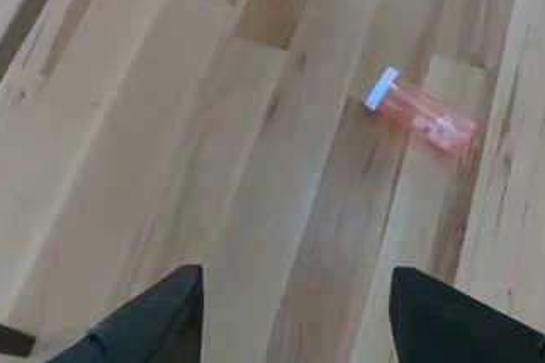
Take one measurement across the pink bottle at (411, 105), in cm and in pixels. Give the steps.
Physical size ≈ 6.6 cm
Edges: (376, 85), (470, 139)
Size in pixels = √((470 - 376)² + (139 - 85)²) = 108 px
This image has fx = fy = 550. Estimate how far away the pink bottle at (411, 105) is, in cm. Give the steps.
Distance = focal length × physical size / size in pixels = 550 × 6.6 / 108 = 33.6 cm
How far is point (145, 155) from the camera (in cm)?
31.9
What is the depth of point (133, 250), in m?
0.30
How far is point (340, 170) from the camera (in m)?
0.32
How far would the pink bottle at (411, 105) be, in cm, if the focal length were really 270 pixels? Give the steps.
Distance = focal length × physical size / size in pixels = 270 × 6.6 / 108 = 16.5 cm
